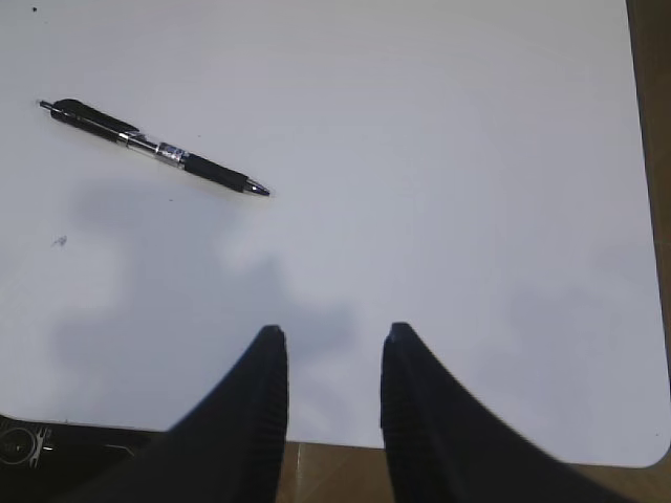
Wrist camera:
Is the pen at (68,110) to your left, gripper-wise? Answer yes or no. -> yes
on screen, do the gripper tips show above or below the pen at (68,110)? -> below
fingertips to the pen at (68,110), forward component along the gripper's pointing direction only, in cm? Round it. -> 22
